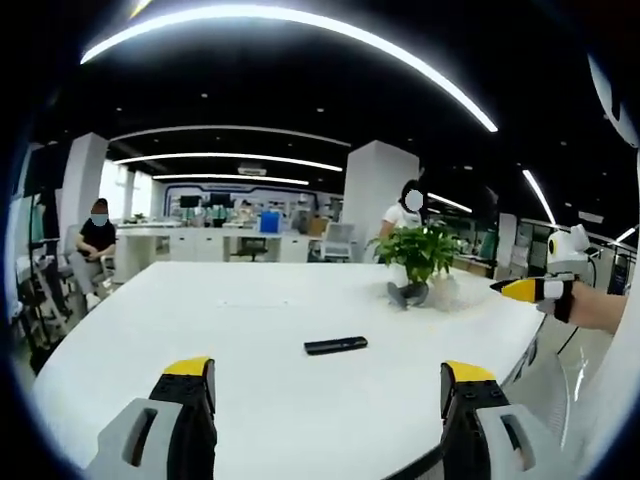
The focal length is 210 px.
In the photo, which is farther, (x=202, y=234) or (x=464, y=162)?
(x=464, y=162)

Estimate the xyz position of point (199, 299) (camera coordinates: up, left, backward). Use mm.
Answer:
(-137, 424, -583)

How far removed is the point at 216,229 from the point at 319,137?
7.322 feet

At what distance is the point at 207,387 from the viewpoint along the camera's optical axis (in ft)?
0.25

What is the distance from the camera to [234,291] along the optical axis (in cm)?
70.1

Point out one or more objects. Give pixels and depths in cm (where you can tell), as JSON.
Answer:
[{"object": "black remote control", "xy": [335, 345], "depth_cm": 44.4}, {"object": "seated person", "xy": [98, 234]}, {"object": "potted plant", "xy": [422, 255], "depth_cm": 75.1}, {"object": "white table", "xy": [200, 331], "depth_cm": 42.1}]

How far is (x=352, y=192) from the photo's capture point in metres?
3.57

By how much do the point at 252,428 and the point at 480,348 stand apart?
1.877 ft

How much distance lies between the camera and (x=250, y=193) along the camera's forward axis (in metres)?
4.34

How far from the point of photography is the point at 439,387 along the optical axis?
0.32 meters

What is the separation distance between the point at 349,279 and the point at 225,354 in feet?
2.43

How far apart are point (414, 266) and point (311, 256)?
2.32 meters

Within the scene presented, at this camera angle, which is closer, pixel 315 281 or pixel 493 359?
pixel 493 359

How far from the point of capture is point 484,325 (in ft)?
1.88

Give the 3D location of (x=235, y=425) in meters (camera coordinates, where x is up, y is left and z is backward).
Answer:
(-0.239, 0.134, -0.206)

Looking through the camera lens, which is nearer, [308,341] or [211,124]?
[308,341]

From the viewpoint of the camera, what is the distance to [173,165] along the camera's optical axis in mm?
3548

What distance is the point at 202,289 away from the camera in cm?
66.6
